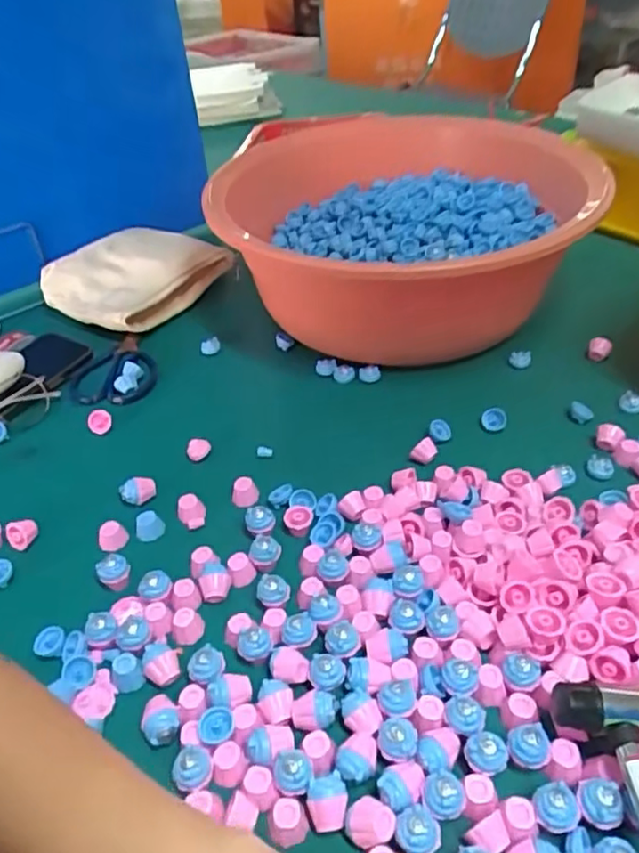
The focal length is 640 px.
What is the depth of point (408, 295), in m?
0.587
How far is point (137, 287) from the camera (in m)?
0.681
